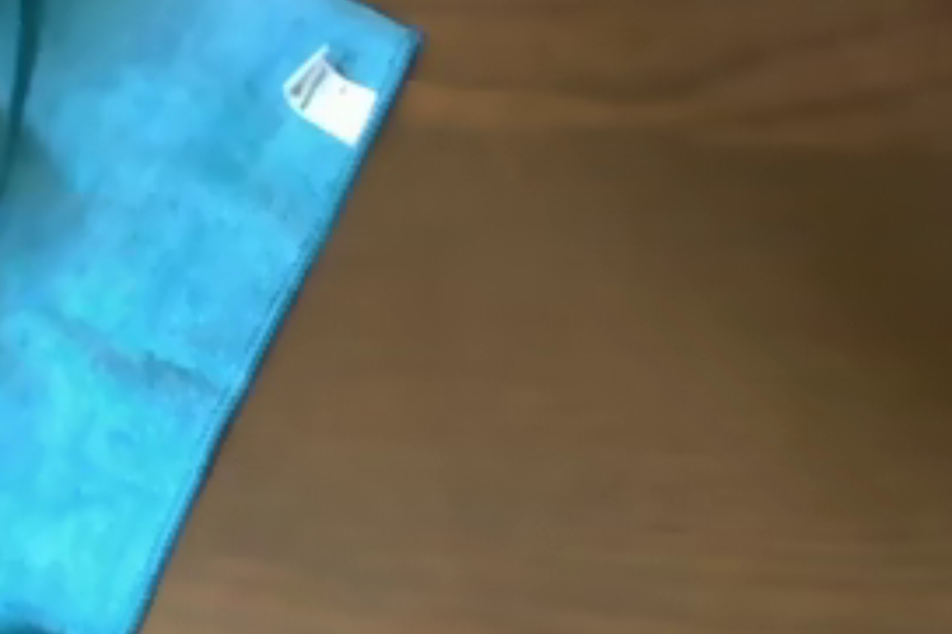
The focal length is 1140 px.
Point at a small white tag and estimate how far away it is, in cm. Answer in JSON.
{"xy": [334, 103], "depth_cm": 39.5}
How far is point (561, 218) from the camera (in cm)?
38.6
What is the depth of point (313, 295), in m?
0.390
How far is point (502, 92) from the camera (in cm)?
39.5
